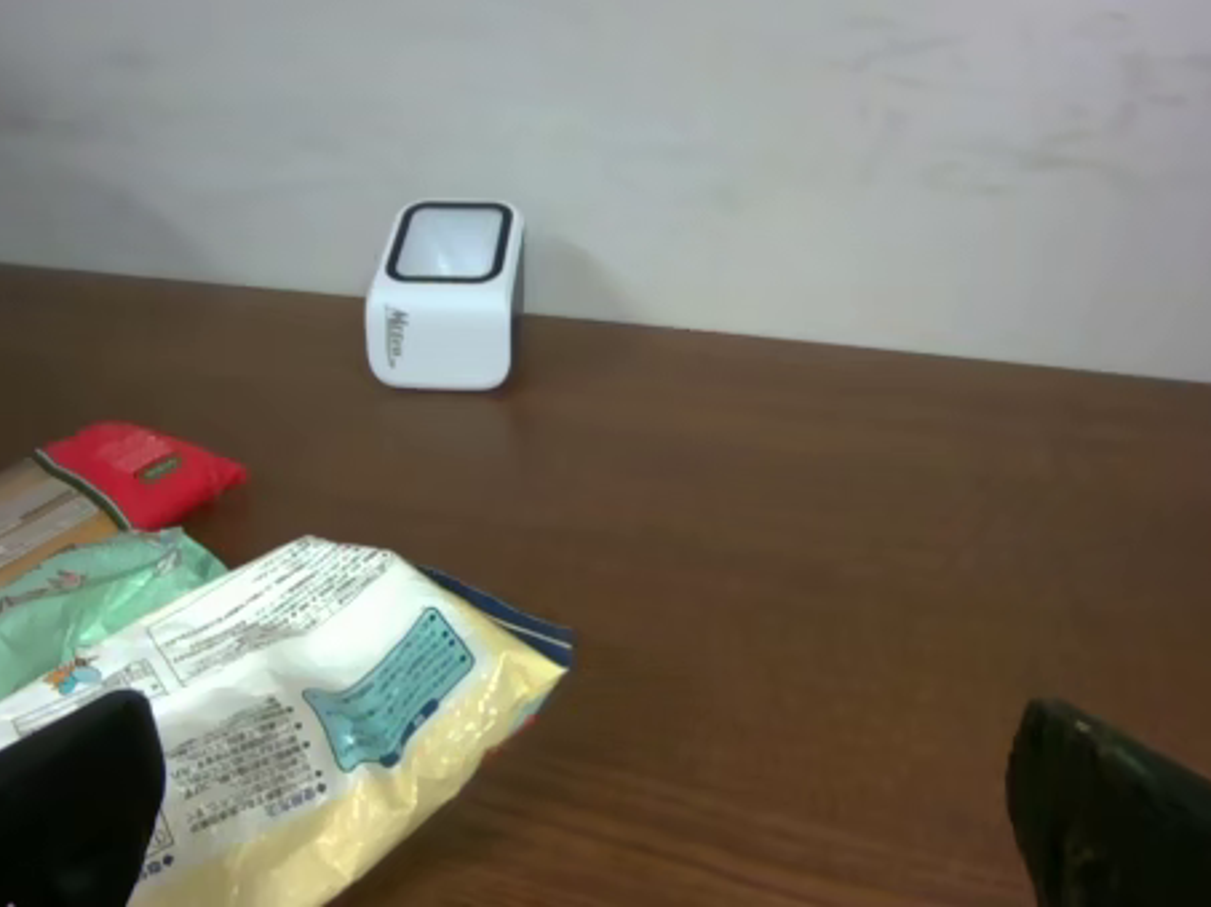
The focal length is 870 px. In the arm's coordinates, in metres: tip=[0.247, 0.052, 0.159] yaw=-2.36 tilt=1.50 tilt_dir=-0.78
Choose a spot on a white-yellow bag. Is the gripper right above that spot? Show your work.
White-yellow bag: at (335, 675)
Going straight down, the gripper lands: below the image
Error right in the image ≈ -0.086 m
Error up in the image ≈ 0.150 m
Image right, in the arm's axes = (cos(yaw), sin(yaw)) = (cos(-2.36), sin(-2.36)) = (-0.710, -0.704)
Image up, in the arm's axes = (-sin(yaw), cos(yaw)) = (0.704, -0.710)
Move = error right * image right + error up * image up = -0.086 * (-0.710, -0.704) + 0.150 * (0.704, -0.710) = (0.167, -0.046) m
Goal = tip + move = (0.247, 0.052) + (0.167, -0.046) = (0.414, 0.006) m
Length of the move = sqrt(0.167^2 + (-0.046)^2) = 0.173 m
Lined up (within 0.02 m)? 0.173 >= 0.02, so no
